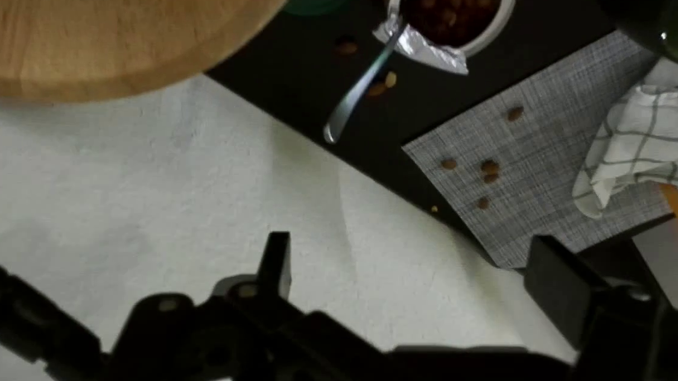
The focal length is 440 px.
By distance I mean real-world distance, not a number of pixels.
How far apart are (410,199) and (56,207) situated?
39.5cm

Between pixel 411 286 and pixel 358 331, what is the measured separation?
11.1 centimetres

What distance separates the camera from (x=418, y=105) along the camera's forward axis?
17.56 inches

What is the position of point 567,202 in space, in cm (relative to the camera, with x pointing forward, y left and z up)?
(56.6, -28.7, -1.5)

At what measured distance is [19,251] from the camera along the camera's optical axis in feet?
0.72

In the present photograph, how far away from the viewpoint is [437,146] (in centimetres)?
48.3

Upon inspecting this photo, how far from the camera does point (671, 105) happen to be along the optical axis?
405 millimetres

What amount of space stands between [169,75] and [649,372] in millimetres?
227

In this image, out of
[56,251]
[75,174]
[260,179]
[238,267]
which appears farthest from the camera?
[260,179]

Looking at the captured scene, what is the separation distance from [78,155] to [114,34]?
8.4 cm

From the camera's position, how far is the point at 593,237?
0.62 m

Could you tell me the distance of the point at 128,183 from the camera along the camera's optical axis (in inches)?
11.28

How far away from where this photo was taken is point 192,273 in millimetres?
282

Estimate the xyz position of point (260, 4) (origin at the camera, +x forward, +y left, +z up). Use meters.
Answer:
(0.204, 0.036, 0.086)

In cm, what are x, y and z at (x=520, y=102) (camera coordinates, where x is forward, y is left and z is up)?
(44.7, -17.9, 8.7)

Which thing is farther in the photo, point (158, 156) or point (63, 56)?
point (158, 156)

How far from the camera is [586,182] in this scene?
51.5 centimetres

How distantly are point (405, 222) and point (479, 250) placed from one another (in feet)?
0.54

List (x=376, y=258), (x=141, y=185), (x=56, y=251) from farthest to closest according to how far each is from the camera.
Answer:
1. (x=376, y=258)
2. (x=141, y=185)
3. (x=56, y=251)

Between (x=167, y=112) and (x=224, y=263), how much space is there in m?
0.13

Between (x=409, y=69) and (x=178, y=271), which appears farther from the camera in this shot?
(x=409, y=69)

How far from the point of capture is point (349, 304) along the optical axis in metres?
0.37
